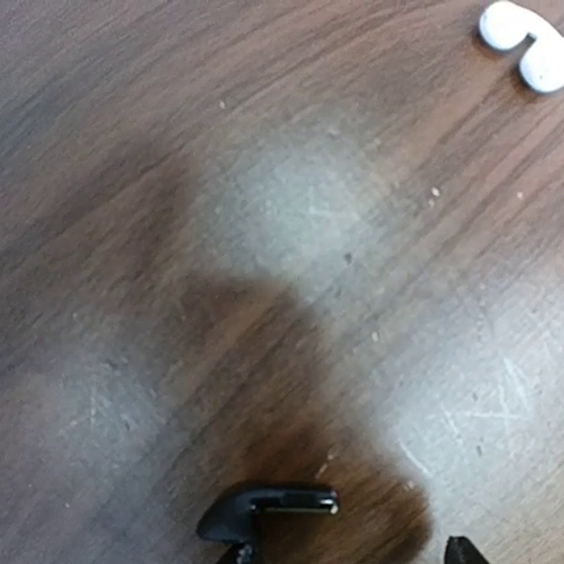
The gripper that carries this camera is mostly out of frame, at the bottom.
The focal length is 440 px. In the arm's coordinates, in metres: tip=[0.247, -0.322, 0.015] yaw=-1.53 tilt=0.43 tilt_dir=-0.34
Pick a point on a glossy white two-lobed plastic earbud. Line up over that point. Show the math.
Glossy white two-lobed plastic earbud: pixel (550, 65)
Where the gripper would land: (349, 544)
Offset right in the picture ≈ 0.048 m
Offset up in the picture ≈ 0.118 m
Picture right, in the arm's axes = (cos(yaw), sin(yaw)) = (cos(-1.53), sin(-1.53)) = (0.041, -0.999)
Picture up, in the arm's axes = (-sin(yaw), cos(yaw)) = (0.999, 0.041)
Move = offset right × picture right + offset up × picture up = 0.048 × (0.041, -0.999) + 0.118 × (0.999, 0.041) = (0.120, -0.043) m
New position = tip + move = (0.247, -0.322) + (0.120, -0.043) = (0.367, -0.365) m
Distance to move = √(0.120² + (-0.043)²) = 0.127 m
Lined up before moving (within 0.02 m)? 0.127 ≥ 0.02, so no
